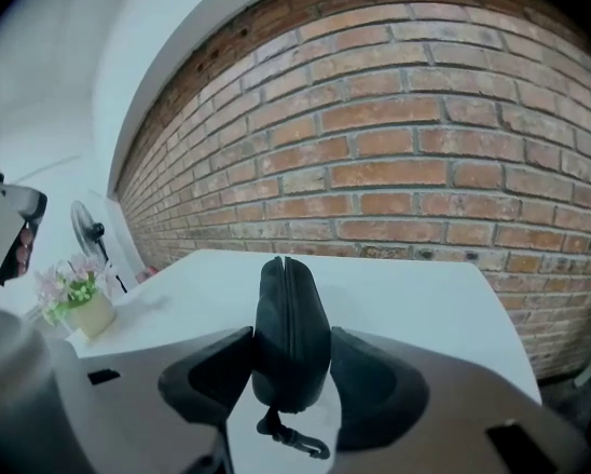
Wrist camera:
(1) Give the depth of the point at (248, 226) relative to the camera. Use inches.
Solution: Maybe 20.0 inches.
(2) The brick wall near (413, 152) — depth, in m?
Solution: I'd say 0.251 metres.
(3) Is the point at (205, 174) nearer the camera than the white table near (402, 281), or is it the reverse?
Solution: That would be the white table near (402, 281).
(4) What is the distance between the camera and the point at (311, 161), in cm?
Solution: Approximately 34.8 centimetres.
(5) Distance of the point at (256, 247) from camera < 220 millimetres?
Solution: No.
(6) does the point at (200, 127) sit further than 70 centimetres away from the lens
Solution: No.
